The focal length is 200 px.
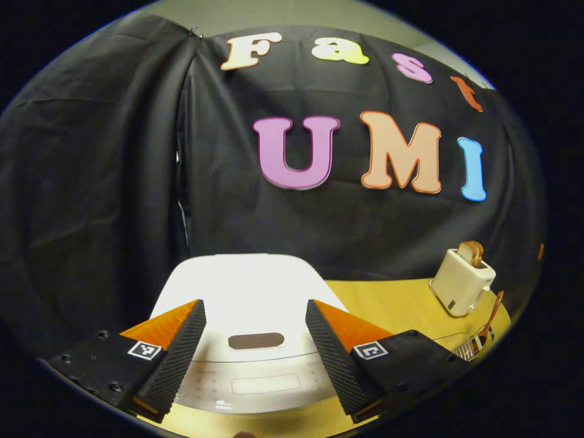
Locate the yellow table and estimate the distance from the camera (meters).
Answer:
(390, 307), 0.457 meters

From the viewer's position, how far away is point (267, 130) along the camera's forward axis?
629 mm

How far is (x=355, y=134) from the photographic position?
57.3cm

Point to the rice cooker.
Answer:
[250,304]

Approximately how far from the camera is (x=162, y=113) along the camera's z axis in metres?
0.487

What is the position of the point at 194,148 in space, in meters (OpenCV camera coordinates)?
(-0.354, -0.307, 0.623)

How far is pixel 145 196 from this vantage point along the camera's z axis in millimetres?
499

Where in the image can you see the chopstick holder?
[469,350]

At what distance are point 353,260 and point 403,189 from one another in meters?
0.357

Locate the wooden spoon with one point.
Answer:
(486, 327)

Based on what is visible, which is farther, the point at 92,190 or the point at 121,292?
the point at 121,292

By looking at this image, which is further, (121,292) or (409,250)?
(409,250)

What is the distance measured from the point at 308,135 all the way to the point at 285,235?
422mm

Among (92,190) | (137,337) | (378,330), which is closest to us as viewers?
(137,337)

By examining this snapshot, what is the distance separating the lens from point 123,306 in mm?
372

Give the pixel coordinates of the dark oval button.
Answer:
(257, 340)

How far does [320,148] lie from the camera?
2.017 ft

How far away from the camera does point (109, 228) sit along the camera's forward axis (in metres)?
0.353

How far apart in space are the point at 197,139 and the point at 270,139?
27.9 centimetres

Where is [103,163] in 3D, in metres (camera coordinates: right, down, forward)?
(-0.481, -0.172, 0.307)

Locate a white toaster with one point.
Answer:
[460, 281]

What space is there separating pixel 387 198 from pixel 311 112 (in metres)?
0.424

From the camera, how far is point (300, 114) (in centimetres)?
59.4
